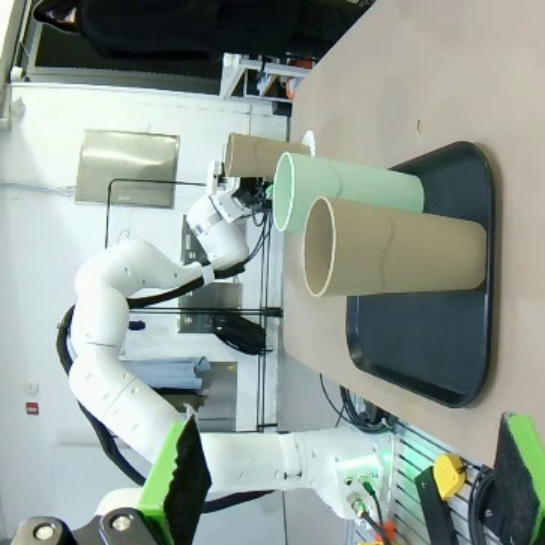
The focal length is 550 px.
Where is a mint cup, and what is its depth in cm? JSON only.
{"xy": [304, 177], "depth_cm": 54.5}
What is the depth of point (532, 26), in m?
0.43
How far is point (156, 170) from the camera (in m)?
4.08
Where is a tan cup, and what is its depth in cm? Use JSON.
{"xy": [361, 248], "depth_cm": 43.1}
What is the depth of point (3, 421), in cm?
370.6
